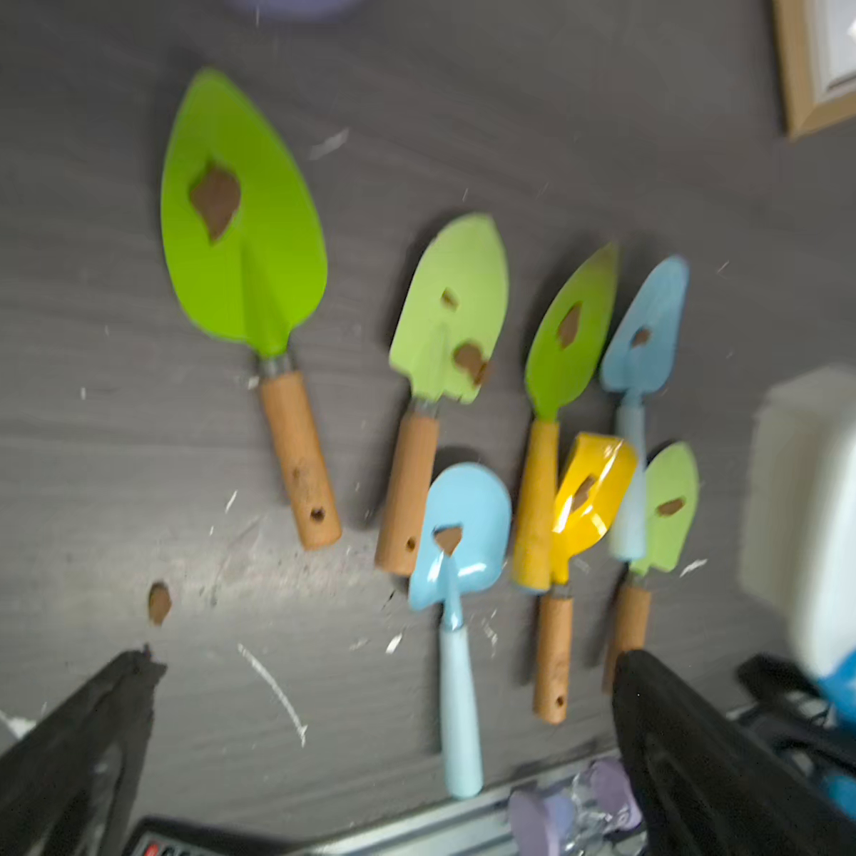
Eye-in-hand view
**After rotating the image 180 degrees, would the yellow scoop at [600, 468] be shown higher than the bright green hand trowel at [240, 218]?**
Yes.

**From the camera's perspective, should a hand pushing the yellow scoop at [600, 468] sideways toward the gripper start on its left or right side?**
Right.

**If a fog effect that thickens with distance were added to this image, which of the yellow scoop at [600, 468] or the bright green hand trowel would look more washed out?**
The yellow scoop.

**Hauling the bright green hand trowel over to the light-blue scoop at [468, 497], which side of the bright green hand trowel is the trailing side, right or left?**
Left.

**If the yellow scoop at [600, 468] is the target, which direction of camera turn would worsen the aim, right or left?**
Left.

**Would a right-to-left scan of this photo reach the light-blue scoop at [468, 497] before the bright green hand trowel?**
Yes.

